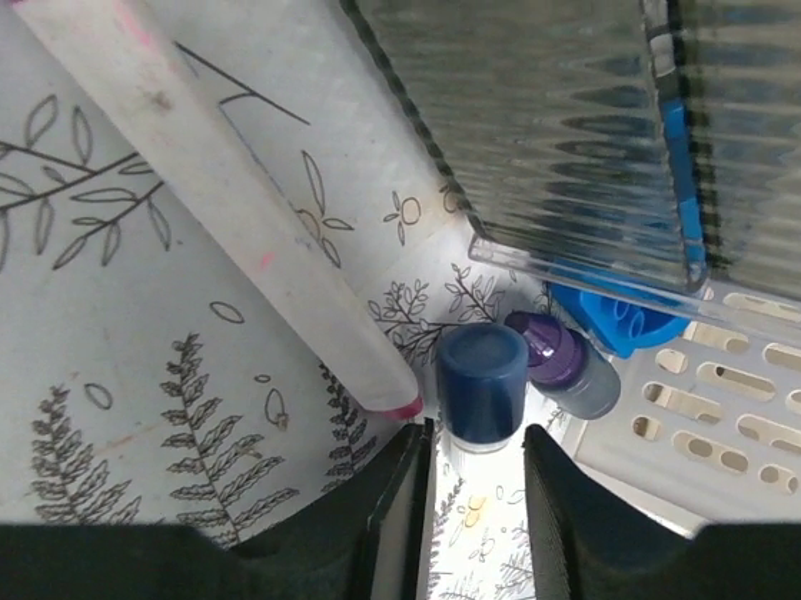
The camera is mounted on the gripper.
Input: If the goal is to move the gripper away from the bottle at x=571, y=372, is the correct sideways direction left or right?
Output: Left
Input: is the lid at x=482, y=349 too far away for the fingertips if they can only reach 4 centimeters? Yes or no?
Output: No
